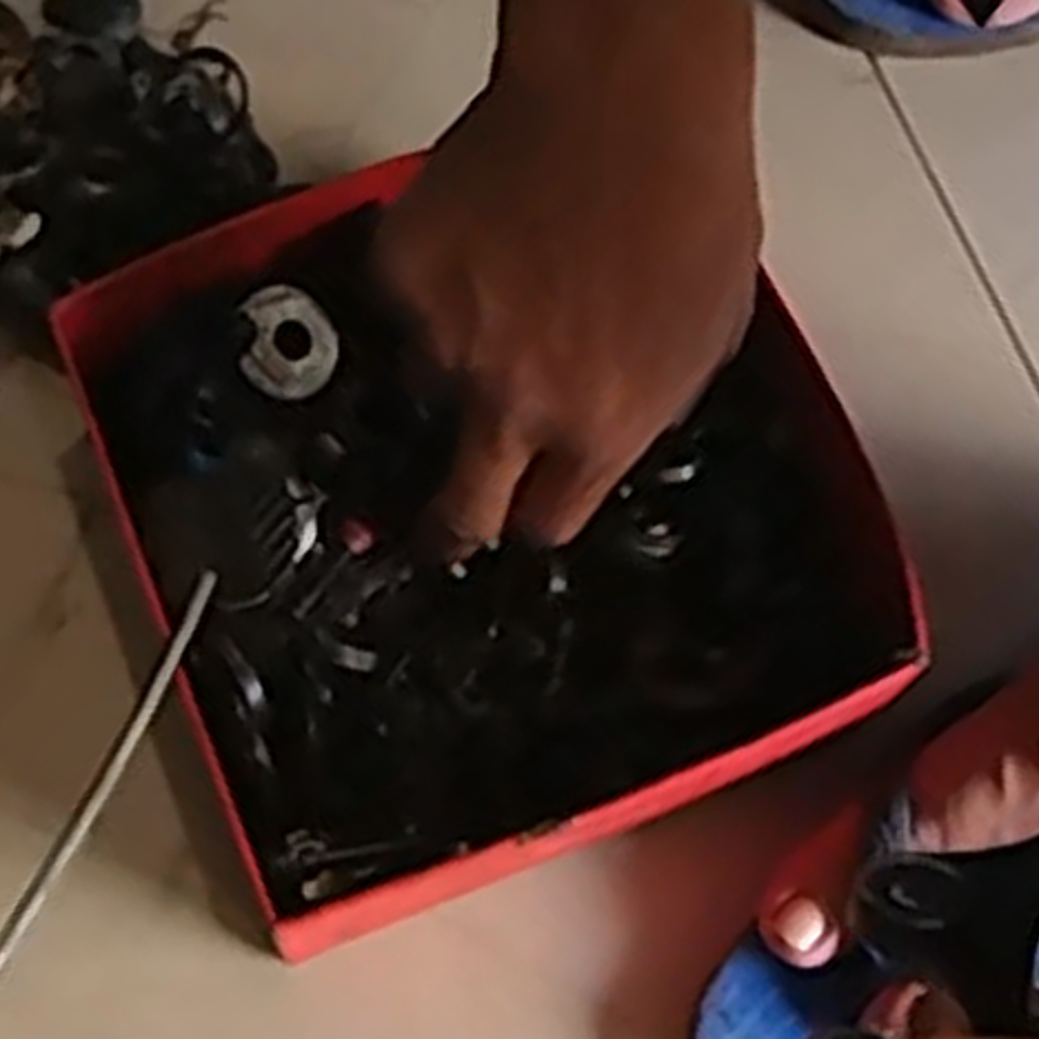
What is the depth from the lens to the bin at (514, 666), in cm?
51.3
